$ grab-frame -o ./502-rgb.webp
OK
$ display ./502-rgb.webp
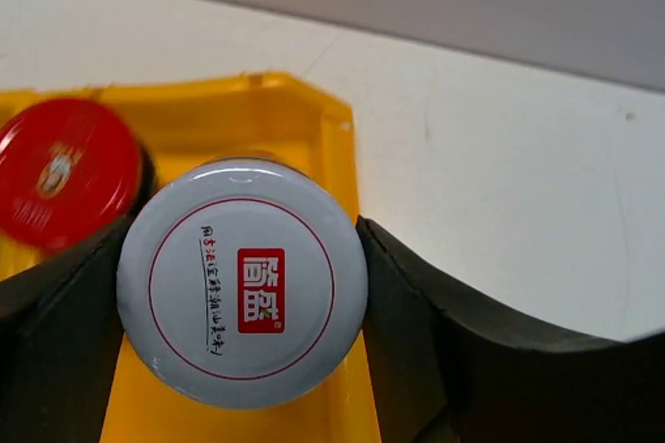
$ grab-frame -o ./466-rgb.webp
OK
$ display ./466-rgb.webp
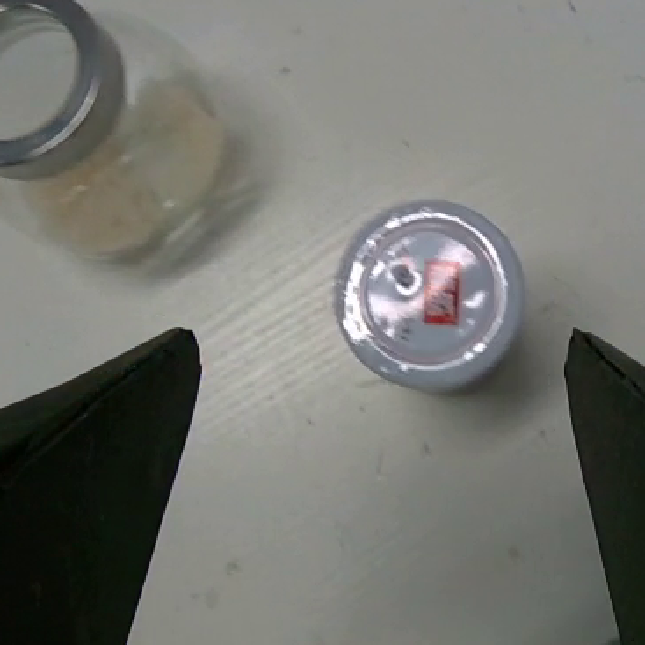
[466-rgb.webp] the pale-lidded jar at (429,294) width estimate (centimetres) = 6.1
